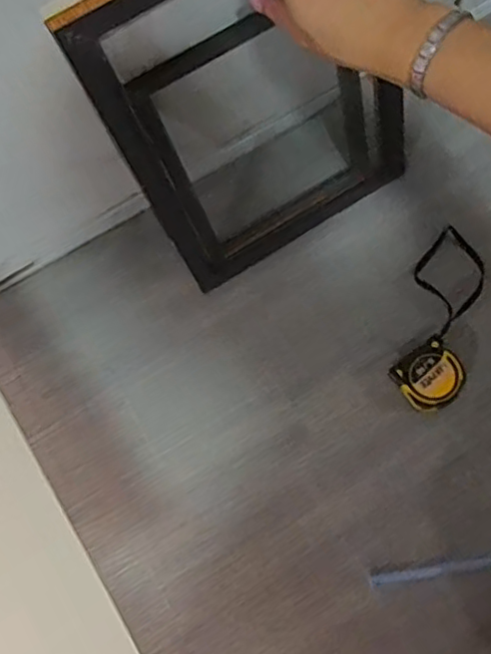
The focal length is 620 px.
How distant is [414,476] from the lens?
2.199 ft

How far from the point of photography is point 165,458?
700 millimetres

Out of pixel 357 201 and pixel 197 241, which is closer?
pixel 197 241

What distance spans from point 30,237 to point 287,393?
318mm

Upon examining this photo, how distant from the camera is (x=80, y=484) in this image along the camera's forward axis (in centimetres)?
68.5

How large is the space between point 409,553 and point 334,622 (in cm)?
10.4

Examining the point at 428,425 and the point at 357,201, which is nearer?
the point at 428,425

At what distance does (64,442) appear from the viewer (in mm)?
702

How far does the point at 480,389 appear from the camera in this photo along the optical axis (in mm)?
684

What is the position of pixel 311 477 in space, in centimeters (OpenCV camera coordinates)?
(7.2, 16.1, 67.9)

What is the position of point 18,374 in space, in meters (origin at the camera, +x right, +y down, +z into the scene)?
(-0.256, 0.053, 0.717)

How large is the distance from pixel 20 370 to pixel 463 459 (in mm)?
499

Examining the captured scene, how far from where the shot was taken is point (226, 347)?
72.3cm

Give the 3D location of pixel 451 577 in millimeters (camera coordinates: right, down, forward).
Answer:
(211, 256, 646)

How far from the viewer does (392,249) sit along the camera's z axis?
746 mm

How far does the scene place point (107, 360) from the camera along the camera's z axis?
73.2cm

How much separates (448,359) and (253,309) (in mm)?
222

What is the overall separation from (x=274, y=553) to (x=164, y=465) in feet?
0.50

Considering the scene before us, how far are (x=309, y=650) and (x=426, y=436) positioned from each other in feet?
0.81

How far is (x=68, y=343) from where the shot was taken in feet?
2.41
